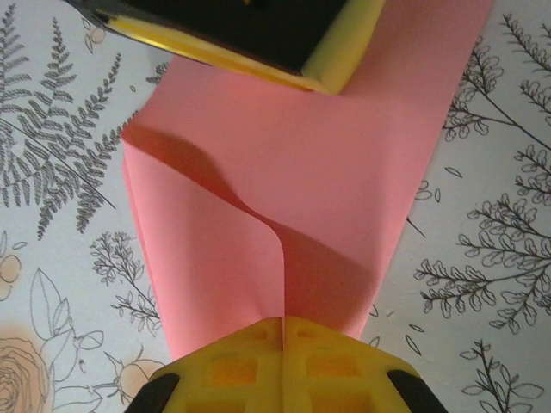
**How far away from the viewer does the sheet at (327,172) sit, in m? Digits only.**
0.100

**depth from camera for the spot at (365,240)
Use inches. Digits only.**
3.7

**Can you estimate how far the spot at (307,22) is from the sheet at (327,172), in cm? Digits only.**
4.7

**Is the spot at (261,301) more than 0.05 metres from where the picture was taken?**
yes

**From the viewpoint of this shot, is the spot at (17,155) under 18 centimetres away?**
yes

